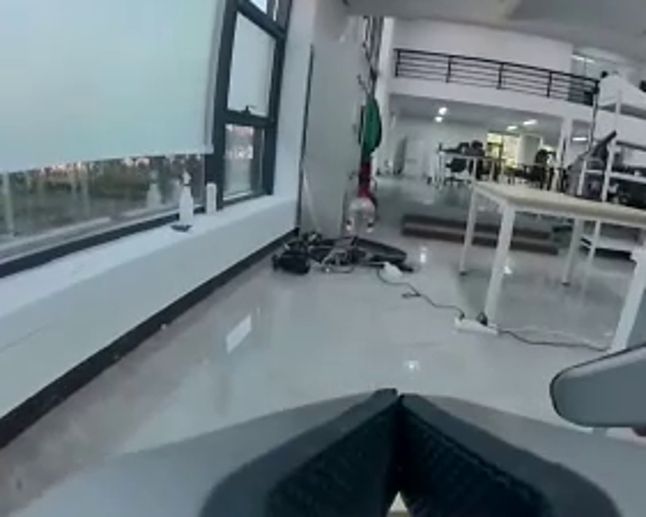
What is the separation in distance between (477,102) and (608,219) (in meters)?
3.12

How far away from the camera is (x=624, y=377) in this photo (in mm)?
83

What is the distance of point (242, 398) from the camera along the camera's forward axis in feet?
4.13

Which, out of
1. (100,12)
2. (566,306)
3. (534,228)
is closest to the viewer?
(100,12)

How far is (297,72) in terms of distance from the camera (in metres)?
2.89

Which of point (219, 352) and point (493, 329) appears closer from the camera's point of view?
point (219, 352)

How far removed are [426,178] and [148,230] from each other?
3.58 meters

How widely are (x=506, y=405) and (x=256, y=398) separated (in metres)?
0.96

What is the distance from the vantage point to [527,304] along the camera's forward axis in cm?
209.1

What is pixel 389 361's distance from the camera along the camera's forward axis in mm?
1511

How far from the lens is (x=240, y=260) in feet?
7.79

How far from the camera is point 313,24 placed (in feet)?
9.03

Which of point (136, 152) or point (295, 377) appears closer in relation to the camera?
point (295, 377)

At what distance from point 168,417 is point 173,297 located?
0.72m

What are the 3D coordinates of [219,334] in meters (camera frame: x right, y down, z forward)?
(-0.499, 0.364, 1.672)

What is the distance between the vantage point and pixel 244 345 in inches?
62.62

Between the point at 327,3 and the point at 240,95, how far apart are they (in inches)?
58.45

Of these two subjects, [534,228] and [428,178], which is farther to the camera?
[428,178]

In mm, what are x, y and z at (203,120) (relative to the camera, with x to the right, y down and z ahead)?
(-816, -896, 2199)

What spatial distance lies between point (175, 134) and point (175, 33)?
58.8 centimetres

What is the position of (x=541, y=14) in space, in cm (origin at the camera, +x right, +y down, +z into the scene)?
(240.7, -281.2, 288.9)

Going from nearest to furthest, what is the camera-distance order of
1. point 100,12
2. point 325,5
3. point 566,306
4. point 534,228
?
point 100,12 → point 566,306 → point 325,5 → point 534,228

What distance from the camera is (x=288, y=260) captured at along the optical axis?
8.100 feet
